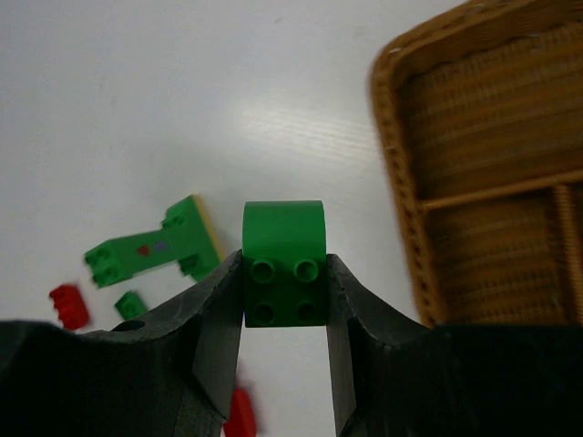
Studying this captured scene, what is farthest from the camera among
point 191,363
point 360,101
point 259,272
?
point 360,101

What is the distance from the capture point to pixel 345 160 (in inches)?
13.15

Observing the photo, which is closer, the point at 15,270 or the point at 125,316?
the point at 125,316

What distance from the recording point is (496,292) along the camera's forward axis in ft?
0.967

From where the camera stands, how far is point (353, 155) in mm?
331

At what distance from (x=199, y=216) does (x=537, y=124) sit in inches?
12.42

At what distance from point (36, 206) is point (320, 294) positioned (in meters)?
0.514

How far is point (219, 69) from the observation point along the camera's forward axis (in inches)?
14.54

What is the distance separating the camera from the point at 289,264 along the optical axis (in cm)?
13.8

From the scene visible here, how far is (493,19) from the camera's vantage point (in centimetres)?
23.4

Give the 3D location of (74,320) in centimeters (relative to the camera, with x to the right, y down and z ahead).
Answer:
(-29.4, 13.5, 46.4)

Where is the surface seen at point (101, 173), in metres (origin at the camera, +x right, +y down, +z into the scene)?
(-0.245, -0.054, 0.442)

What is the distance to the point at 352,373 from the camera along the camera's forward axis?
0.067 m

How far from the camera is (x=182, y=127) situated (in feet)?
1.288

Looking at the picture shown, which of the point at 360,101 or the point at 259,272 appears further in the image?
the point at 360,101

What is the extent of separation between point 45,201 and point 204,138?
0.273m

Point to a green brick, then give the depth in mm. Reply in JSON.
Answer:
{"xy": [283, 238], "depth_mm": 138}

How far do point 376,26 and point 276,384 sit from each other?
0.369 metres
